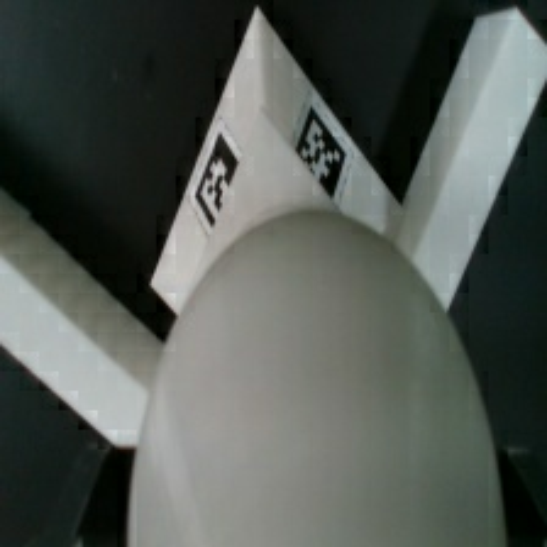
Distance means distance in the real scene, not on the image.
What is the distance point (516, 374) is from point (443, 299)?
0.237ft

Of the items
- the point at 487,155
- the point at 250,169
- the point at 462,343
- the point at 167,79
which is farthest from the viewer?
the point at 462,343

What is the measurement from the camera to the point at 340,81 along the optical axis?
0.18 meters

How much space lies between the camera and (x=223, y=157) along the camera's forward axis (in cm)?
16.9

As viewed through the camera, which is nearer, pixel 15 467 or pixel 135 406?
pixel 135 406

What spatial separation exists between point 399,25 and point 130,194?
0.433 feet

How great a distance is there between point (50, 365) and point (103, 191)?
1.94 inches

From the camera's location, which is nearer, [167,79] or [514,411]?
[167,79]

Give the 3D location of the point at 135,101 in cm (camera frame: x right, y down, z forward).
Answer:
(-6.5, -4.3, 17.7)

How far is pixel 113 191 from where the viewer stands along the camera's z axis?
183 millimetres

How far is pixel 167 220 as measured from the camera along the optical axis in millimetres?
186

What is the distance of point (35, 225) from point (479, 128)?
0.20 m

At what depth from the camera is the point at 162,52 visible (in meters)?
0.17

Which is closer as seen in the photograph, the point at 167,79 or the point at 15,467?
the point at 167,79

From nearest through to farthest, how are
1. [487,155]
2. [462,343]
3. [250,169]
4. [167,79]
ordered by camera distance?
[250,169]
[487,155]
[167,79]
[462,343]

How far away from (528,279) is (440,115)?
0.07 m

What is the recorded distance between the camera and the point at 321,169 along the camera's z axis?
0.17 metres

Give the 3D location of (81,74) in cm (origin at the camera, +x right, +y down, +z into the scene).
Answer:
(-8.8, -4.9, 17.5)

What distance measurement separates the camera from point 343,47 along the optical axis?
0.18 m

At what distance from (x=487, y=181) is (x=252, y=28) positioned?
103mm

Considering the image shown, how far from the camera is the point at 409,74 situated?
0.586 feet

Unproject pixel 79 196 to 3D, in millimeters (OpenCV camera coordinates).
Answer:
(-93, -19, 183)

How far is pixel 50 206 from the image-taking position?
18.3 centimetres
